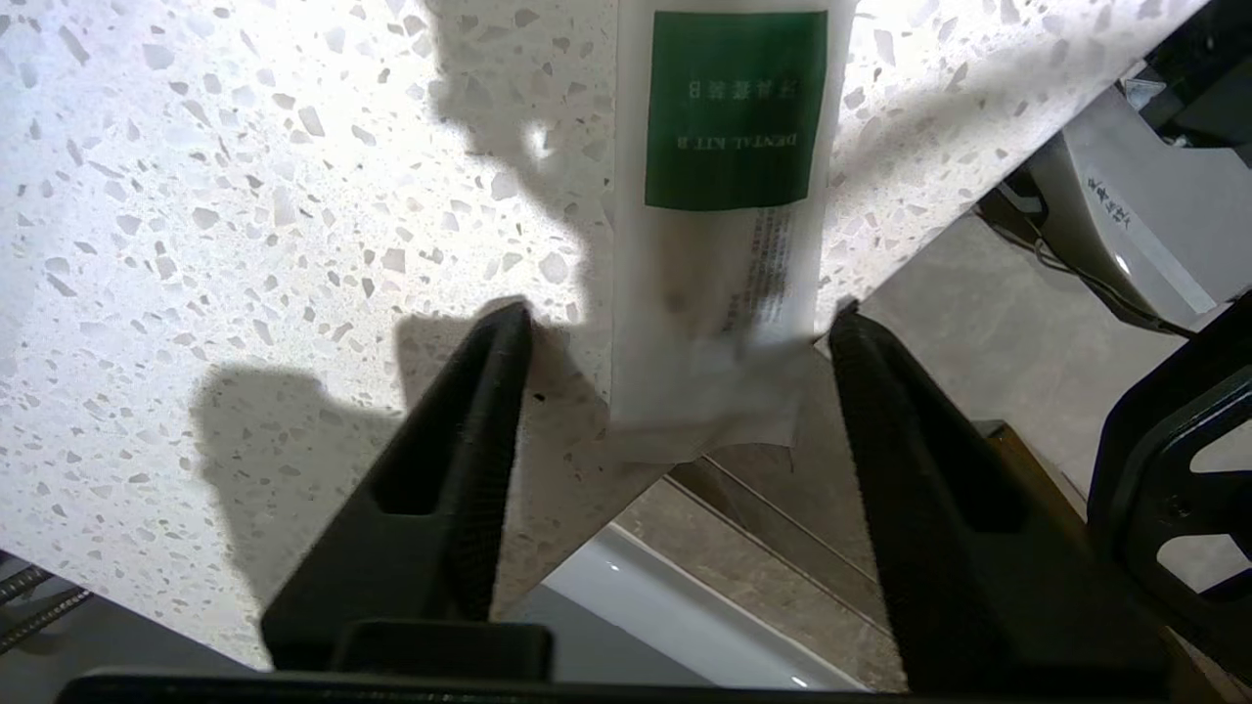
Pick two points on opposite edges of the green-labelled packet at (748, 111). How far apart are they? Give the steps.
Physical size ~ 2.7 cm
Endpoints: (649, 107), (819, 114)
Size in pixels = sqrt((819 - 649)**2 + (114 - 107)**2) = 170 px
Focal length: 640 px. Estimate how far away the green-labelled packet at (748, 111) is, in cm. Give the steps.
Distance from the camera = focal length * physical size / size in pixels = 640 * 2.7 / 170 = 10.2 cm
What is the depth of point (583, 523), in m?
0.155
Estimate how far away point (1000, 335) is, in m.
1.133
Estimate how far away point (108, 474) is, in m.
0.156
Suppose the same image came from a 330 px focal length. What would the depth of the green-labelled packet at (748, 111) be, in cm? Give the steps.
Distance from the camera = focal length * physical size / size in pixels = 330 * 2.7 / 170 = 5.2 cm
